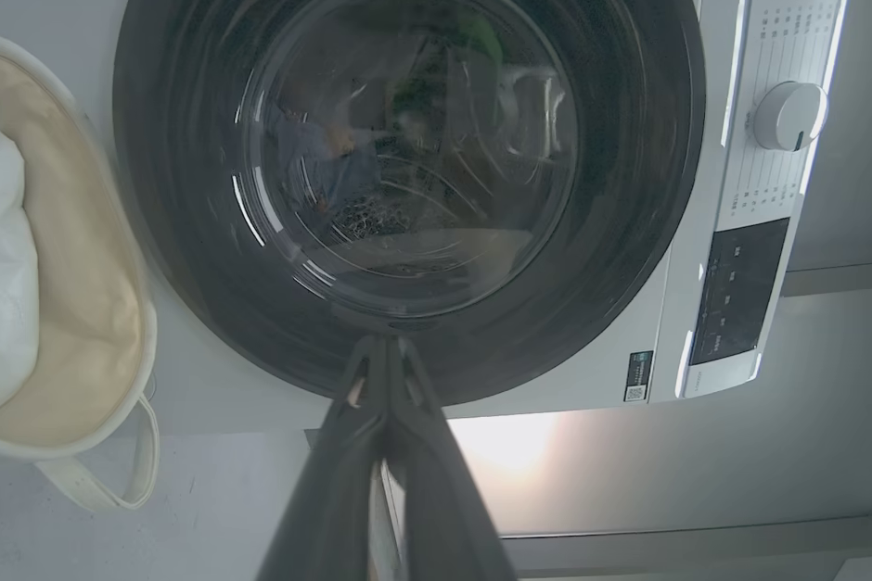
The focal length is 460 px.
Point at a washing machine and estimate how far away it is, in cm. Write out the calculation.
Position in the image: (474, 164)
Edge pixels: (131, 203), (801, 203)
Size in pixels = 801 - 131 = 670 px
True size ≈ 62.7 cm
Distance from the camera = focal length × true size / size in pixels = 460 × 62.7 / 670 = 43.0 cm
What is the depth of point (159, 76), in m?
0.37
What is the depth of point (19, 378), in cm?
38.8
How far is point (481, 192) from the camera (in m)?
0.45
